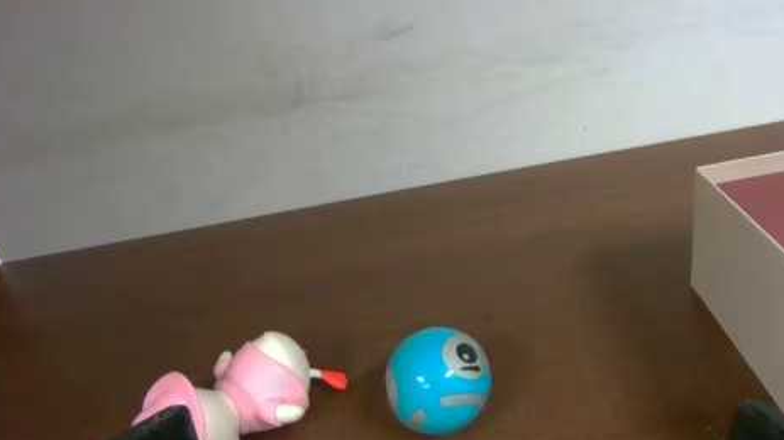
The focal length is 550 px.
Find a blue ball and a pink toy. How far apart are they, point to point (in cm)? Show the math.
Blue ball: at (439, 364), depth ~ 28.9 cm
Pink toy: at (258, 398), depth ~ 32.1 cm
Gap in the image plane ~ 11.1 cm
Depth gap = 32.1 - 28.9 = 3.2 cm
Distance = sqrt(gap in the image plane**2 + depth gap**2) = sqrt(11.1**2 + 3.2**2) = 11.6 cm
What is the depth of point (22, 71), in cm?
55.3
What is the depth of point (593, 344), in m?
0.36
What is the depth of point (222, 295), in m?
0.50
